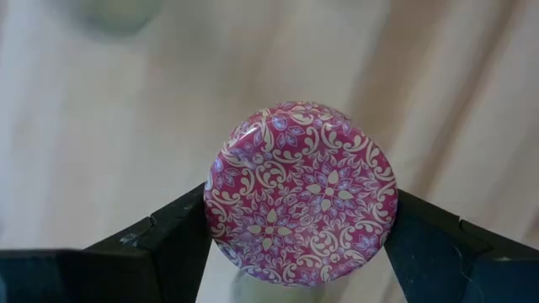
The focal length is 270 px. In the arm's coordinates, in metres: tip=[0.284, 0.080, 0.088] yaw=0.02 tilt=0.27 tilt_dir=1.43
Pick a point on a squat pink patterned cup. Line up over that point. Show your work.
Squat pink patterned cup: pixel (301, 202)
Spot straight below the gripper: (296, 201)
Gap right in the image ≈ -0.002 m
Gap up in the image ≈ 0.006 m
Image right, in the arm's axes = (cos(yaw), sin(yaw)) = (cos(0.02), sin(0.02)) = (1.000, 0.020)
Image up, in the arm's axes = (-sin(yaw), cos(yaw)) = (-0.020, 1.000)
Move = gap right × image right + gap up × image up = -0.002 × (1.000, 0.020) + 0.006 × (-0.020, 1.000) = (-0.002, 0.006) m
Target = tip + move = (0.284, 0.080) + (-0.002, 0.006) = (0.282, 0.086) m
Distance to move = √((-0.002)² + 0.006²) = 0.006 m
Lined up before moving (within 0.02 m)? 0.006 < 0.02, so yes
